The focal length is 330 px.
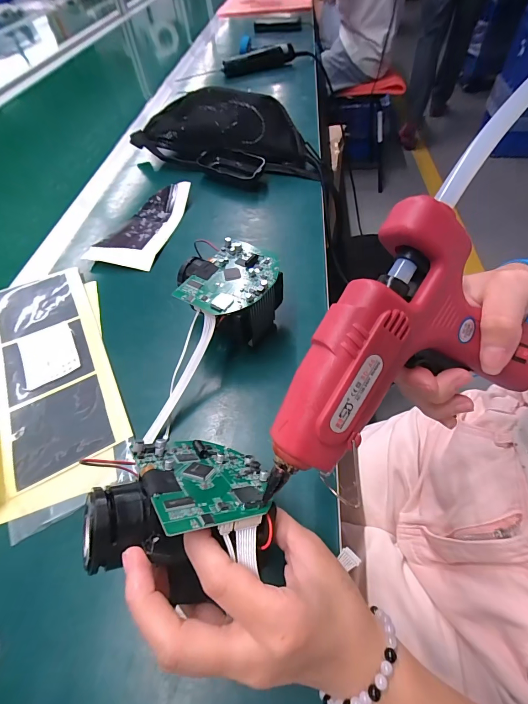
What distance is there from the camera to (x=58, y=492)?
0.256 metres

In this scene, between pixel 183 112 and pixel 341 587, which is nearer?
pixel 341 587

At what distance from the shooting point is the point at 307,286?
379 mm

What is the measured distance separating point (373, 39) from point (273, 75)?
1.091m

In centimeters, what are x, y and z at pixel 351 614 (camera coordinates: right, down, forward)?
(4.3, 13.1, 16.4)

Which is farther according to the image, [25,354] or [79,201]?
[79,201]

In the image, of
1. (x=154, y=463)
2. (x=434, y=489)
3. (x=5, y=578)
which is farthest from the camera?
(x=434, y=489)

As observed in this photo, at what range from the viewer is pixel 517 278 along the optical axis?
0.559ft

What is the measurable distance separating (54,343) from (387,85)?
6.240 feet

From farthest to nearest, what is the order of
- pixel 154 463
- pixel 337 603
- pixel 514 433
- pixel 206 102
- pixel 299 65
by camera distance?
pixel 299 65
pixel 206 102
pixel 514 433
pixel 154 463
pixel 337 603

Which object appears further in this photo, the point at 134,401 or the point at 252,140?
the point at 252,140

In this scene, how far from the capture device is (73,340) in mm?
344

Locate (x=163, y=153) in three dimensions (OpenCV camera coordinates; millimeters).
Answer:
(-170, -335, 555)

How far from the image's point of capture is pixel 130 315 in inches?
14.51

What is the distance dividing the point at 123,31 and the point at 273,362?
216.7 cm

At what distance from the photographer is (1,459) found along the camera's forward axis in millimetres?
271

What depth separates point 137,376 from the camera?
318mm

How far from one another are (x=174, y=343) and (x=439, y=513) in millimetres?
313

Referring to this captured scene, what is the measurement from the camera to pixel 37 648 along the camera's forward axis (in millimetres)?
204

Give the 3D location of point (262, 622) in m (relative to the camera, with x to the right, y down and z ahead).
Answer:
(-0.001, 0.113, 0.138)

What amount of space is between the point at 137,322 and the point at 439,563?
382 mm

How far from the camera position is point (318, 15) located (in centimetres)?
154.5

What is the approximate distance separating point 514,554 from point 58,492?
13.99 inches
